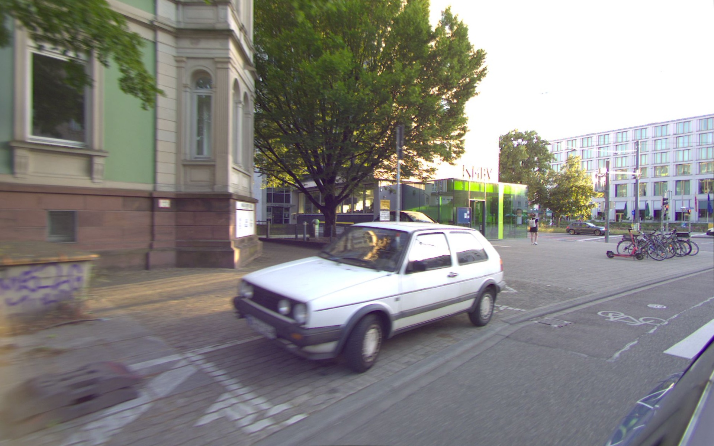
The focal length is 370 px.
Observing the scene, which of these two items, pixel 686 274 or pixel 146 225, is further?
pixel 686 274

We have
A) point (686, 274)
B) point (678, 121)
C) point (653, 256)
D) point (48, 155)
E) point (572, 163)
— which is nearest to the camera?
point (48, 155)

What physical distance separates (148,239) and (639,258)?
1615 cm

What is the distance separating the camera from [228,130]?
9244 mm

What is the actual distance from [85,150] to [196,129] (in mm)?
3939

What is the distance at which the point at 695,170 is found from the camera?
254 ft

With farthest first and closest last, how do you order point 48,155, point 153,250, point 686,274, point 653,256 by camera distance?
1. point 653,256
2. point 686,274
3. point 153,250
4. point 48,155

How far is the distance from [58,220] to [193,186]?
9.08 feet

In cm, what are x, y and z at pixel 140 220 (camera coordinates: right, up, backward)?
(-492, -3, -859)

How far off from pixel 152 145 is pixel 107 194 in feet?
4.96

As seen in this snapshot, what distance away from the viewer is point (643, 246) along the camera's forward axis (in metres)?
14.7

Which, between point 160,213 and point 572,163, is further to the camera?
point 572,163

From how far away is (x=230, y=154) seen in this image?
9379mm

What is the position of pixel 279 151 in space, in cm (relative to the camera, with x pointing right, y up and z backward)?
(-373, 332, -1885)

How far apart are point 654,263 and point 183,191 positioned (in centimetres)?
1490

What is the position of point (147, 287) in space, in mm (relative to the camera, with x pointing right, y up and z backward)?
(-3689, -1192, -6653)

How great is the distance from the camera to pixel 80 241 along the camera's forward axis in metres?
7.76

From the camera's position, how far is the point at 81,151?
303 inches

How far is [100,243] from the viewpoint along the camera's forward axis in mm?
7975

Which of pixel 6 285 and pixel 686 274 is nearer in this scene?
pixel 6 285

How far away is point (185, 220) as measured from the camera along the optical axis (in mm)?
9118

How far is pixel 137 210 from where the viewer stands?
28.1 feet

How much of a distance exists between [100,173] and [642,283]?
1247 cm
